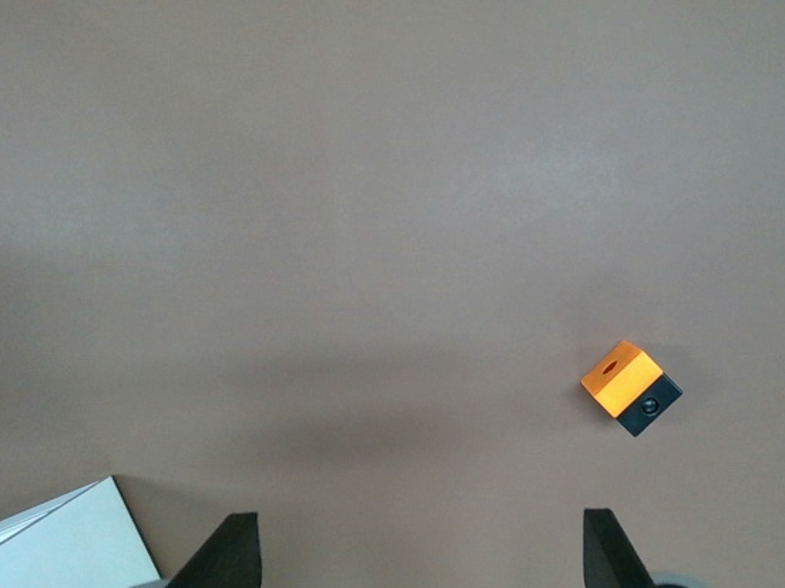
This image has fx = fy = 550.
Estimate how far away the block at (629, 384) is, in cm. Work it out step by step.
Physical size ≈ 8.8 cm
Endpoints: (604, 359), (660, 415)
Size in pixels = sqrt((660 - 604)^2 + (415 - 359)^2) = 79 px
Distance = focal length * physical size / size in pixels = 550 * 8.8 / 79 = 61.3 cm
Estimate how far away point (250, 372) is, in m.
0.661
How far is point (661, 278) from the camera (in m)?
0.642
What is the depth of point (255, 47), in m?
0.615
